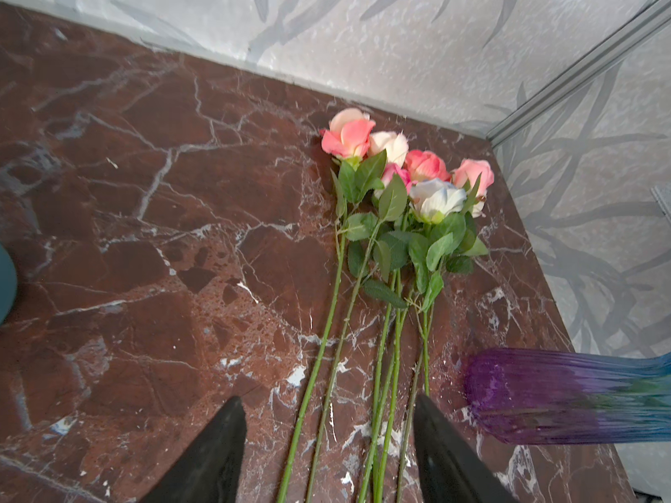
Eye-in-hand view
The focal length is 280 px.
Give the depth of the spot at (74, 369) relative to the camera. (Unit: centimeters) Approximately 20.2 centimeters
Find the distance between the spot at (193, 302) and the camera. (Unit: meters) Approximately 0.255 meters
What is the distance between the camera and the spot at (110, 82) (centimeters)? Approximately 28.4 centimeters
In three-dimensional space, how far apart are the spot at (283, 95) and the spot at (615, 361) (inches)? Approximately 18.8 inches
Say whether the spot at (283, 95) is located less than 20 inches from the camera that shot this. Yes
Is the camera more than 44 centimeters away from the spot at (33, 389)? No
